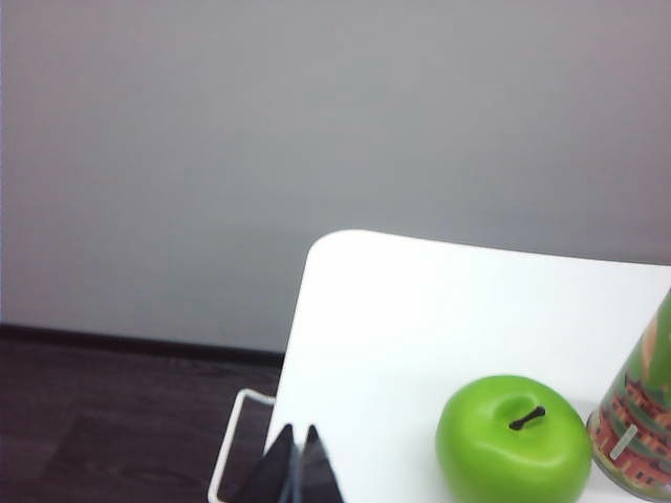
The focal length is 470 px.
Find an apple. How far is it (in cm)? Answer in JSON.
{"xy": [514, 444], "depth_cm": 24.1}
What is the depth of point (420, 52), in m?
0.684
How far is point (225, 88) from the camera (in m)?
0.735
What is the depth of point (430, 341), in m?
0.379
